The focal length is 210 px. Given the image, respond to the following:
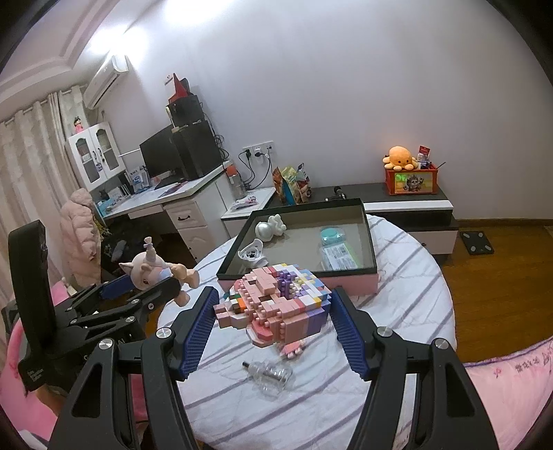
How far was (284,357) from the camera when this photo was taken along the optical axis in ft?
0.888

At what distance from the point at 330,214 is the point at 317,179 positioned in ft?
3.359

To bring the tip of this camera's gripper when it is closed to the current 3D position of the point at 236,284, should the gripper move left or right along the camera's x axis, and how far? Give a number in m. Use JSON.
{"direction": "left", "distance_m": 0.023}

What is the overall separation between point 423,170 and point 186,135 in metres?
1.467

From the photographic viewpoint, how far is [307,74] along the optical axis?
1.027 m

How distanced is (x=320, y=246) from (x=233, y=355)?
280mm

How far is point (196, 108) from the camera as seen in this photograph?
123.9cm

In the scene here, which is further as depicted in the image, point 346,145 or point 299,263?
point 346,145

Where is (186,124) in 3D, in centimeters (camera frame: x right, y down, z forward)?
(-57.0, -75.3, 119.6)

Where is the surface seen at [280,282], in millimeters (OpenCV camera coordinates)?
(5, 26, 123)

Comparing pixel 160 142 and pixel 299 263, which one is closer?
pixel 299 263

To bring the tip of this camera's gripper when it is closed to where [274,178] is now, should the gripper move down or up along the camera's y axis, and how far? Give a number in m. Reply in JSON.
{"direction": "up", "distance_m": 0.417}

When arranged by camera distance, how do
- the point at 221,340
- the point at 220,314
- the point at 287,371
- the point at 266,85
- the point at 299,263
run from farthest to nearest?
the point at 266,85
the point at 299,263
the point at 221,340
the point at 287,371
the point at 220,314

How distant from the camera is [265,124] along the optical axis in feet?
4.341

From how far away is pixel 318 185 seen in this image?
1471mm

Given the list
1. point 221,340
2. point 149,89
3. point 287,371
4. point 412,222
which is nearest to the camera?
point 287,371

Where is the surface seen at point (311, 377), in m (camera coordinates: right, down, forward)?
(0.051, 0.183, 0.233)

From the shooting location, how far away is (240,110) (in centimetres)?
130.2

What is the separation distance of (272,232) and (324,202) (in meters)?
0.143

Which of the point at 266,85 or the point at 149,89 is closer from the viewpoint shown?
the point at 266,85

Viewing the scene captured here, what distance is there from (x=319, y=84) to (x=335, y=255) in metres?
1.201

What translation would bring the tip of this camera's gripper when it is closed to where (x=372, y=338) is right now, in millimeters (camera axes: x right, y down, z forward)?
(39, 4, -57)

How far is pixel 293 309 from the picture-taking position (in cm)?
10.0

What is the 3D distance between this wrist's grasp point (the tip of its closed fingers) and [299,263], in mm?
298

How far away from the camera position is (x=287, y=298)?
4.71 inches

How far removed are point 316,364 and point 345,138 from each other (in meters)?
1.322

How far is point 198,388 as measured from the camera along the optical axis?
0.250 meters
